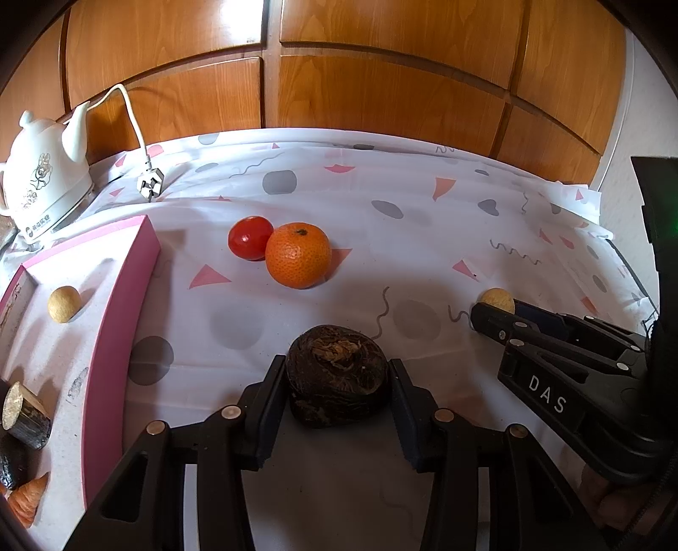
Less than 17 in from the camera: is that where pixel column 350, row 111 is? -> Yep
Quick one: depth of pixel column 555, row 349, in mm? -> Approximately 81 mm.
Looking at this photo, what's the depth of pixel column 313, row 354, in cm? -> Close to 10.6 cm.
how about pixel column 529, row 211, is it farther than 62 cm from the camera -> Nope
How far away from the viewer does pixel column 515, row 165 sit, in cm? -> Roughly 37.5 cm from the viewpoint.
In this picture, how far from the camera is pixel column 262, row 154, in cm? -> The depth is 29.1 cm.
